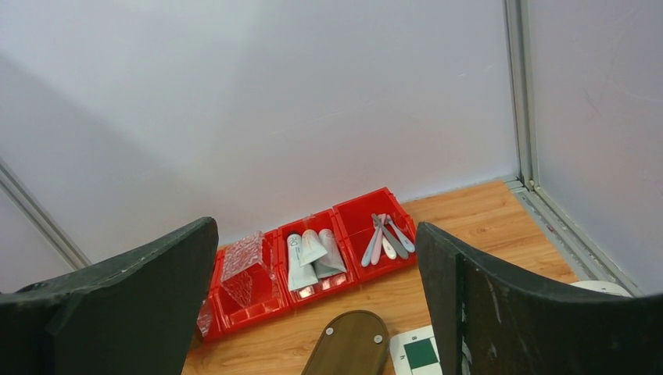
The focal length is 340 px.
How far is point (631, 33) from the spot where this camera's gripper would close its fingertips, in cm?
44.5

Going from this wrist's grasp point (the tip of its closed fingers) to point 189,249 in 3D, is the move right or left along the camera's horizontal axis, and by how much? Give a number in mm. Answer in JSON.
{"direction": "left", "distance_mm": 43}

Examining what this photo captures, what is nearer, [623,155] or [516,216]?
[623,155]

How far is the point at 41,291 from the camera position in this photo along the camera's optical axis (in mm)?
69

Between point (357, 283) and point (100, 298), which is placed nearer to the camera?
point (100, 298)

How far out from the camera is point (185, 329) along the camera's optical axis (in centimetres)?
11.7

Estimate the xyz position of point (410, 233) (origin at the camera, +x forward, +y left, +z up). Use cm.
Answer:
(57.9, -14.1, -8.2)

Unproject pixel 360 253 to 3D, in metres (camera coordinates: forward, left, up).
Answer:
(0.627, -0.061, -0.126)

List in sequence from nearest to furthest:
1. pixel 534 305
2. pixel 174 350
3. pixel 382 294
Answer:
pixel 534 305
pixel 174 350
pixel 382 294

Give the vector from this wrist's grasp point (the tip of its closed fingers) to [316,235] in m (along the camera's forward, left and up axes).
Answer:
(0.482, 0.016, -0.075)

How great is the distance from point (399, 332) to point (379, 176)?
37.5 cm

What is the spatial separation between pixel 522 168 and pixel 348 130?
1.270 feet

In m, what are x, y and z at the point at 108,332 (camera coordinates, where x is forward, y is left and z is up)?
(0.076, 0.050, -0.034)

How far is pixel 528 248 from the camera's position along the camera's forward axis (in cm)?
53.4

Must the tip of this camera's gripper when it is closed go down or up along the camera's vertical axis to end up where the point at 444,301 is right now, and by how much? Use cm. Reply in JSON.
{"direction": "down", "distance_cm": 2.0}

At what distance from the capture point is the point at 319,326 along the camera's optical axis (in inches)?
21.29

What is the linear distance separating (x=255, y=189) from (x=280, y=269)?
28.8cm

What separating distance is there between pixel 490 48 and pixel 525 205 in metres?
0.310

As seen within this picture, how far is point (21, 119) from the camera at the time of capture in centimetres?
77.6

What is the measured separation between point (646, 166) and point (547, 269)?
0.182 metres

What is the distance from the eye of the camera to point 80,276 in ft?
0.272

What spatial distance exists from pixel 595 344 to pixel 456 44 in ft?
2.245

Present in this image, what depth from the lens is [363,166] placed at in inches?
30.20

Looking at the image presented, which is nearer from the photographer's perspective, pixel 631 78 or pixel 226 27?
pixel 631 78

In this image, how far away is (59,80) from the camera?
28.58 inches

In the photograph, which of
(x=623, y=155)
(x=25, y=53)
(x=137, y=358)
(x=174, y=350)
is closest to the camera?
(x=137, y=358)

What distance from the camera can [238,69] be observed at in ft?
2.255
